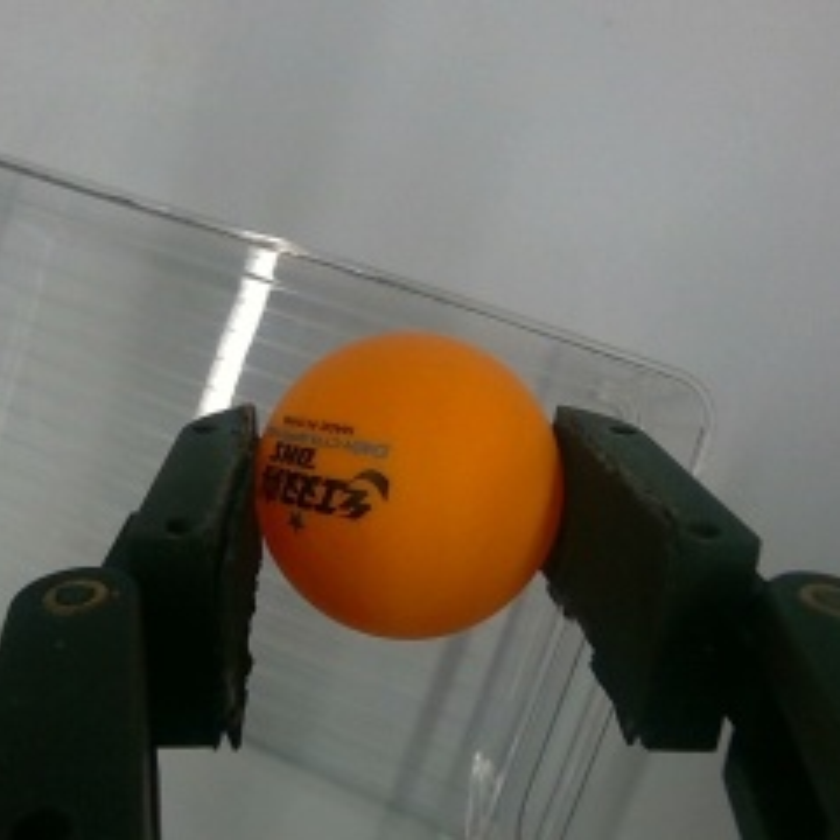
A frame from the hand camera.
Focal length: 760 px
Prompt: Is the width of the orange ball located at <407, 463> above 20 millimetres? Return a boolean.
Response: True

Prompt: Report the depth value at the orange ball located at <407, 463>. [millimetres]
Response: 75 millimetres

